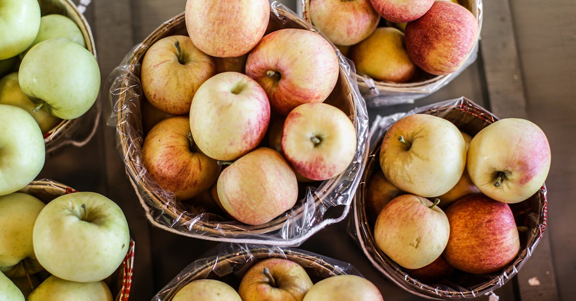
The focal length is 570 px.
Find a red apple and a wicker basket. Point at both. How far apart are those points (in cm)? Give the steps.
Red apple: pixel (293, 67), depth ~ 44.9 cm
Wicker basket: pixel (458, 279), depth ~ 53.2 cm
Difference across the image ~ 24.1 cm
Depth difference = 53.2 - 44.9 = 8.3 cm
Distance = sqrt(difference across the image**2 + depth difference**2) = sqrt(24.1**2 + 8.3**2) = 25.5 cm
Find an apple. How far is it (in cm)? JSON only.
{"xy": [80, 237], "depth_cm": 42.1}
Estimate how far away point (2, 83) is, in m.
0.489
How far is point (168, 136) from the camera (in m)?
0.465
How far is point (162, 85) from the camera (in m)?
0.467
